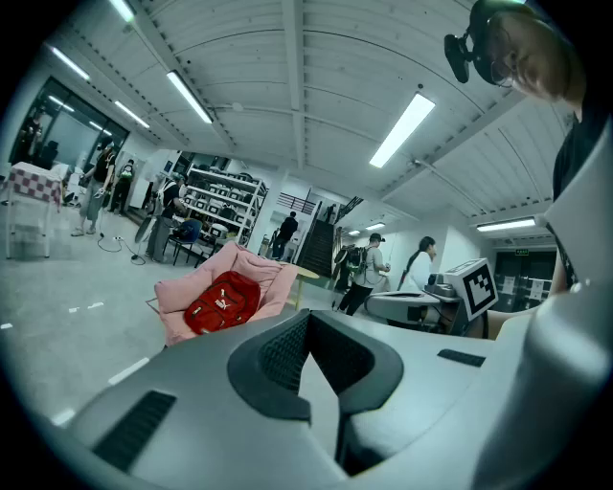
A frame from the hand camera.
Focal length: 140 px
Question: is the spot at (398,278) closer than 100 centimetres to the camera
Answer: No

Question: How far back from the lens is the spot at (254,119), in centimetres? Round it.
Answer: 215 centimetres

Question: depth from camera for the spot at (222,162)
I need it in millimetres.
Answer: 4272 millimetres

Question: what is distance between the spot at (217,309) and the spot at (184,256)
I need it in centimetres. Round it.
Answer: 271 centimetres

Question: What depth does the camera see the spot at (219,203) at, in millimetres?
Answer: 3047 millimetres

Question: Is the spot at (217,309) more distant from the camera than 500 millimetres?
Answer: Yes

